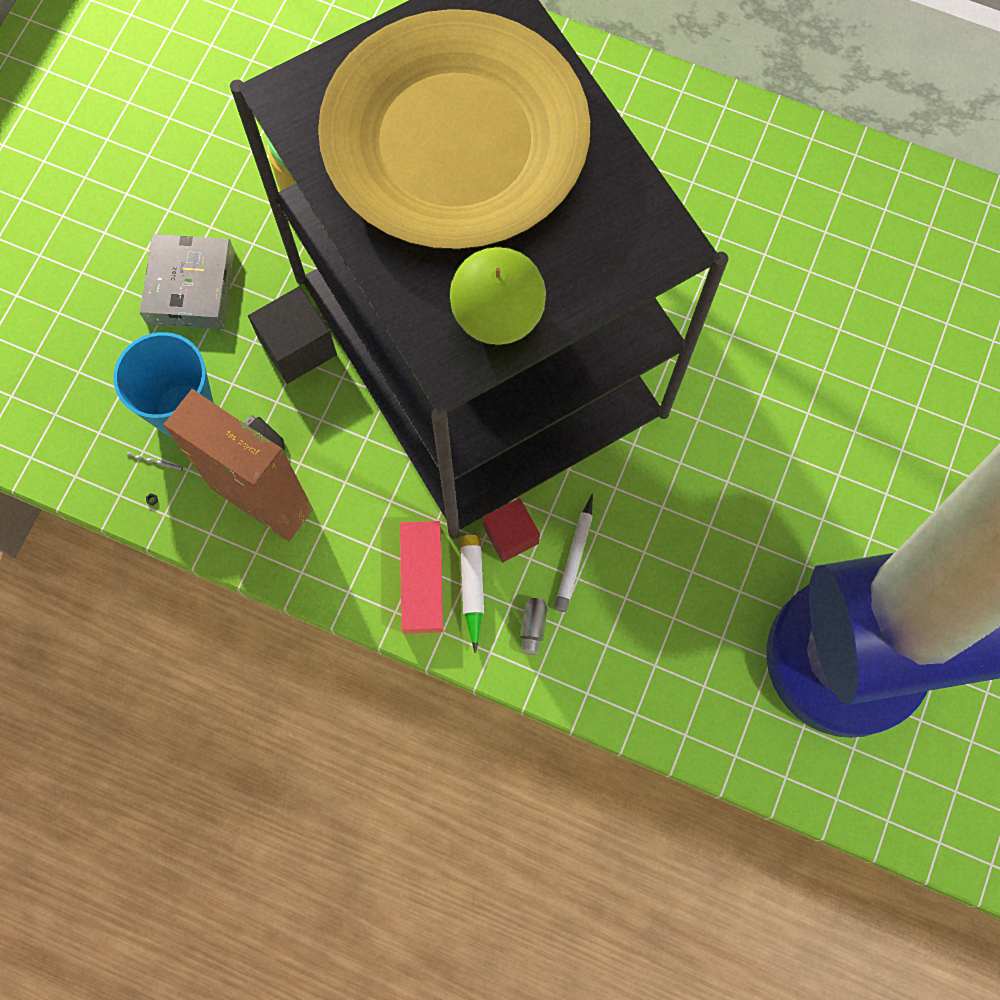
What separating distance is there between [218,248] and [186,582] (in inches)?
28.15

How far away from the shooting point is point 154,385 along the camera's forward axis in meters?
1.173

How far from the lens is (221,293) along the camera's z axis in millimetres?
1199

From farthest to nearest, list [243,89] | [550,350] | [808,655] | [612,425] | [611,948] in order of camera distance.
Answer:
1. [611,948]
2. [612,425]
3. [808,655]
4. [243,89]
5. [550,350]

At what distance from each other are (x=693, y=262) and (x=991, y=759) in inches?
21.18

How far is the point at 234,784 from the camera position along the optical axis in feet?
5.666

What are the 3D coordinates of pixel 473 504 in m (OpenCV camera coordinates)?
(-0.024, 0.004, 1.164)

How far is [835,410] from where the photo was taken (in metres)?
1.197

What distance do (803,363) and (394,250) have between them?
48.7 cm

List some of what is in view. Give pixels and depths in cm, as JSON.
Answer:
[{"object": "block", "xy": [421, 577], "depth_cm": 112.8}, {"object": "marker", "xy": [574, 557], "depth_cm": 114.4}]

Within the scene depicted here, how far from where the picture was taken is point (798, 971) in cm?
166.3

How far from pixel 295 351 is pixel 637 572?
371 mm

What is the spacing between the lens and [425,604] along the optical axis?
1121 mm

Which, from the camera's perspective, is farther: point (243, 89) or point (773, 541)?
point (773, 541)

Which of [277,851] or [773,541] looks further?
[277,851]

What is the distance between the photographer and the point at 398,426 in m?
1.185

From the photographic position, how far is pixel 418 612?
111.9cm

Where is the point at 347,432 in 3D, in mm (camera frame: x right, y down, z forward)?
(-143, -63, 1189)
